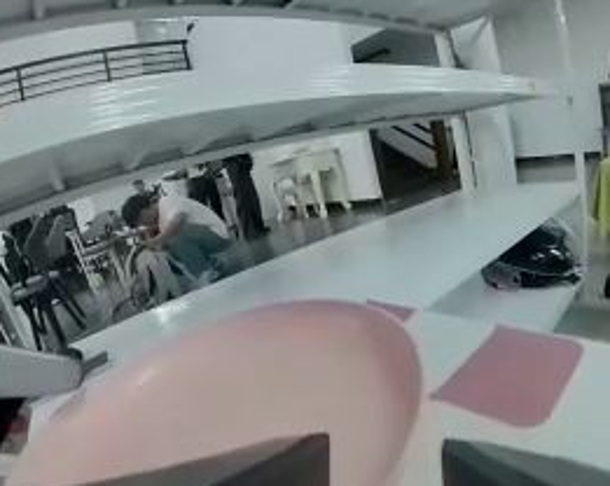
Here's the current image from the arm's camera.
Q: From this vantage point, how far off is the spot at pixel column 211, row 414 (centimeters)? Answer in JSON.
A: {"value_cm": 24.0}
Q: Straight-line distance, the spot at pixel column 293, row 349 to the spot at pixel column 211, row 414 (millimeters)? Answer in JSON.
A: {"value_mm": 76}
